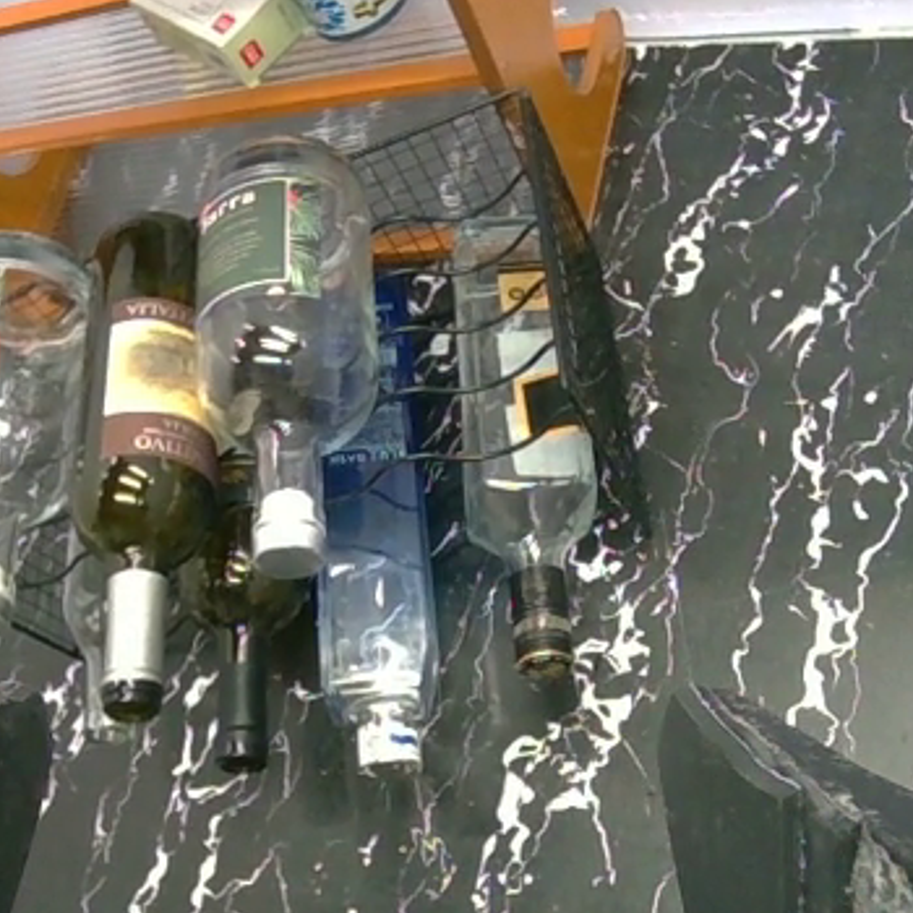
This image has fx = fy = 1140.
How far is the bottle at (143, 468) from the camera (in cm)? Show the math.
Real size: about 6.8 cm
Endpoints: (79, 468), (215, 468)
Size in the image = 215 - 79 = 136 px
Depth = focal length * real size / size in the image = 1140 * 6.8 / 136 = 57.0 cm
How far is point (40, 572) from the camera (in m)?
0.632
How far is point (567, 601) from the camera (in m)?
0.569
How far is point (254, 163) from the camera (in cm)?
58.2
